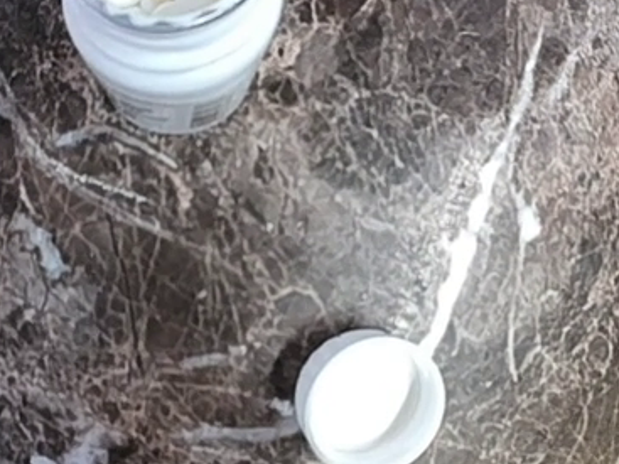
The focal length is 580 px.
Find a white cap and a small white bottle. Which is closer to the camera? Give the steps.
White cap: pixel (370, 402), depth ~ 11.7 cm
Small white bottle: pixel (174, 73), depth ~ 7.4 cm
Compare the depths: 7.4 < 11.7
Answer: small white bottle
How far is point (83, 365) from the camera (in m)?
0.114
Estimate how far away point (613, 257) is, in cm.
12.9
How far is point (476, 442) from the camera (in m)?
0.124
